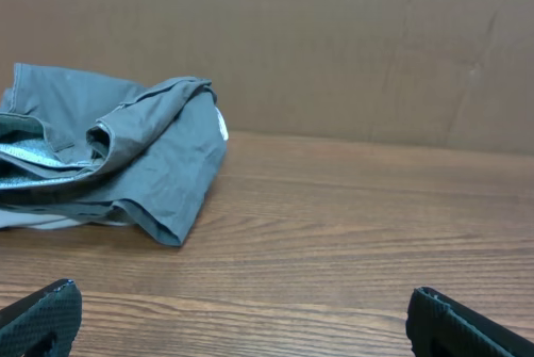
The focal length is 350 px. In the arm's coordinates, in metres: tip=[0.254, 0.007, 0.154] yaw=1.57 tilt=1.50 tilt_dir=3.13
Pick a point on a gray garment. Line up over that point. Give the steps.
Gray garment: at (95, 148)
Spot straight below the gripper: below the picture
Offset right in the picture ≈ -0.128 m
Offset up in the picture ≈ 0.211 m
Picture right, in the arm's axes = (cos(yaw), sin(yaw)) = (cos(1.57), sin(1.57)) = (0.001, 1.000)
Picture up, in the arm's axes = (-sin(yaw), cos(yaw)) = (-1.000, 0.001)
Move = offset right × picture right + offset up × picture up = -0.128 × (0.001, 1.000) + 0.211 × (-1.000, 0.001) = (-0.211, -0.128) m
New position = tip + move = (0.254, 0.007) + (-0.211, -0.128) = (0.043, -0.121) m
Length of the move = √((-0.211)² + (-0.128)²) = 0.247 m
Lined up to begin with (within 0.02 m)? 0.247 ≥ 0.02, so no
